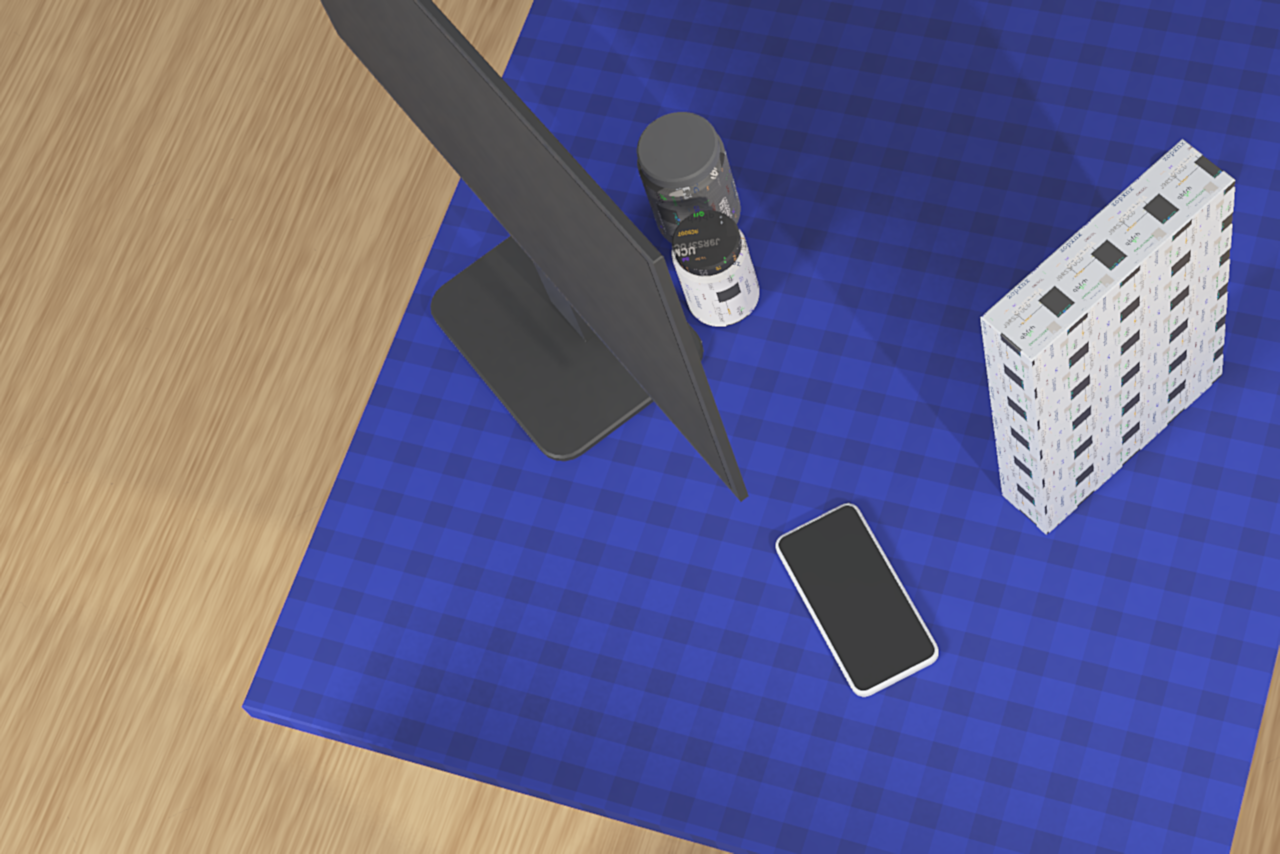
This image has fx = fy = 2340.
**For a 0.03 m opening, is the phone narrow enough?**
Nope.

